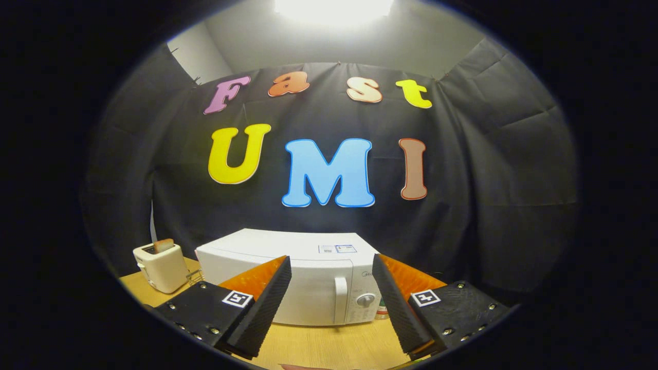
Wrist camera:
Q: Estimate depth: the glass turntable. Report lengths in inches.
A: I can't find the glass turntable in this picture.
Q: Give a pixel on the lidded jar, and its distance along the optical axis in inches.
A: There isn't a lidded jar in this view.
